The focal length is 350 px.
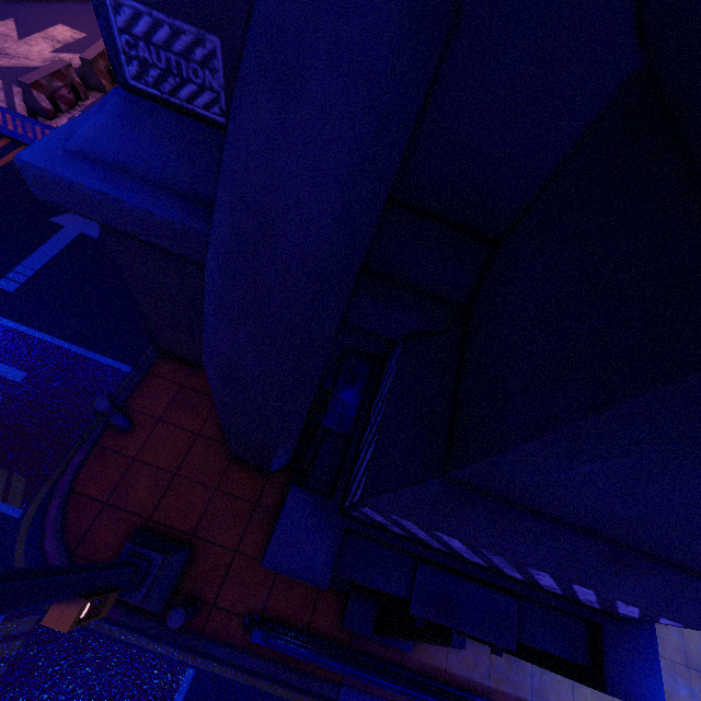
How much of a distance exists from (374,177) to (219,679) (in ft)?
21.2

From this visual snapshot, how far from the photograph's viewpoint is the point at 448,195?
298 centimetres

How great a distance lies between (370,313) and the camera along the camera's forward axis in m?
3.42

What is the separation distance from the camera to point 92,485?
538 centimetres

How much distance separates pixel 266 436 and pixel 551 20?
14.0ft

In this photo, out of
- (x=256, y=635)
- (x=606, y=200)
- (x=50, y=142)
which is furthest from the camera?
(x=256, y=635)

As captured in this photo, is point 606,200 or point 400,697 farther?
point 400,697

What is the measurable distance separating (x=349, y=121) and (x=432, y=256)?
4.85 feet

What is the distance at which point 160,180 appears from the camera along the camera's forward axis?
327 cm

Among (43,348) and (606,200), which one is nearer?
(606,200)

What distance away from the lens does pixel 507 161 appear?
2.64 meters

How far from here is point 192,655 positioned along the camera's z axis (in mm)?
4840

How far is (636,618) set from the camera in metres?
3.22

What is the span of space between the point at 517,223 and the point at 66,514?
6934 millimetres

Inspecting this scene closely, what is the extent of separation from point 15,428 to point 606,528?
7869mm

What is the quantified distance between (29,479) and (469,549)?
6.45 m

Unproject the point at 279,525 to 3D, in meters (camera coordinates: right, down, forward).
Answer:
(-0.66, 1.64, 3.29)

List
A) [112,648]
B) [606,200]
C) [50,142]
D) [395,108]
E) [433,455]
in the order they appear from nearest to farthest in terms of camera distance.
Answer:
1. [606,200]
2. [395,108]
3. [433,455]
4. [50,142]
5. [112,648]

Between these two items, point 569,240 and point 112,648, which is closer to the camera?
point 569,240

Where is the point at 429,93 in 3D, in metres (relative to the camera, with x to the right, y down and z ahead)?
(0.55, -1.79, 2.44)

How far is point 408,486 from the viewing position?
254cm

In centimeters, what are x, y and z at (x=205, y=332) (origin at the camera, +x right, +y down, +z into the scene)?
(-134, -17, 323)

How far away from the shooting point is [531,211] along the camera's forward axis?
2705 millimetres
